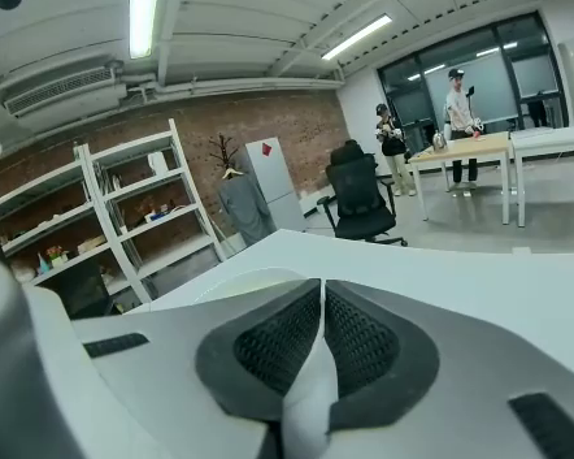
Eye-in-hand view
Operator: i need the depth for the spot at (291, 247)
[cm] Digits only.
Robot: 32
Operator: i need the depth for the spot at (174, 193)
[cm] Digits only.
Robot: 258
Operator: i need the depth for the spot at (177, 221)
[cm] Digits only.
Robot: 268
